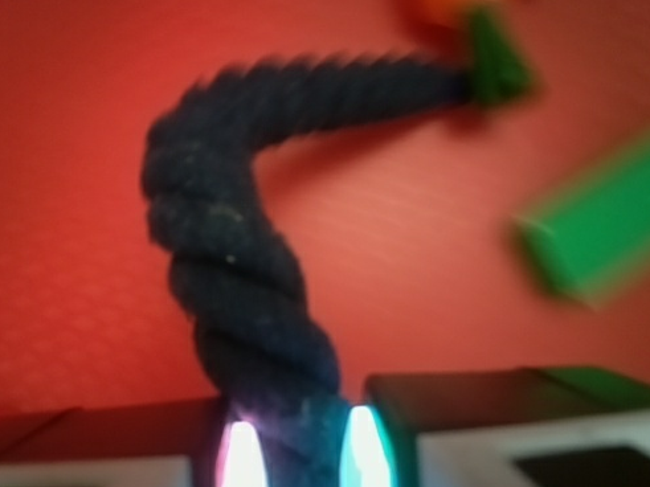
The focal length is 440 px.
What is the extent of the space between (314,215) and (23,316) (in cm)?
10.7

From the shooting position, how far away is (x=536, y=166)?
0.515ft

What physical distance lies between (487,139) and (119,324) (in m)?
0.143

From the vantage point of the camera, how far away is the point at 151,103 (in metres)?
0.154

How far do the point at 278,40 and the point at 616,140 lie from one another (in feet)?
0.418

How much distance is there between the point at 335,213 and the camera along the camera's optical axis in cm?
15.2

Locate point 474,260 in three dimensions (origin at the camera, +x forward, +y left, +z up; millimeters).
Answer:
(152, -52, -6)

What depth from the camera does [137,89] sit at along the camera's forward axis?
0.507 ft

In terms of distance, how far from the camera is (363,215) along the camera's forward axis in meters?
0.153

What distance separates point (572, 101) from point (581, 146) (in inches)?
0.67

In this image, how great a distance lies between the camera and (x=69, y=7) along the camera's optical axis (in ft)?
0.518

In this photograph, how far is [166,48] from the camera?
0.157m

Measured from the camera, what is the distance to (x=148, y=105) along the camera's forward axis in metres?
0.154

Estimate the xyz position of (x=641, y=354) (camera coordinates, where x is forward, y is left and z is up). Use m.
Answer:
(0.149, -0.112, -0.038)

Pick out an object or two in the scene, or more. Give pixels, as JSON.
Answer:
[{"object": "block", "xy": [625, 212]}, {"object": "rope", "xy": [232, 274]}]
